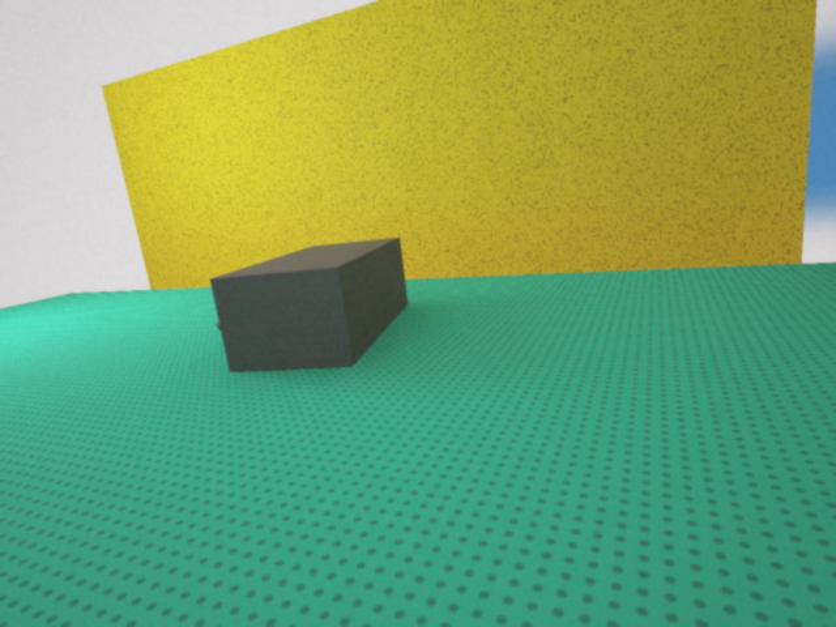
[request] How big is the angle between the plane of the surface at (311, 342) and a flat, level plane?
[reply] 90 deg
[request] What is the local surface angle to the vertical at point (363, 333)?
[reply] 0 deg
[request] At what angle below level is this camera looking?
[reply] 13 deg
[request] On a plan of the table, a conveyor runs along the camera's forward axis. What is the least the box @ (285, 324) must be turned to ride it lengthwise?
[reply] 12 deg
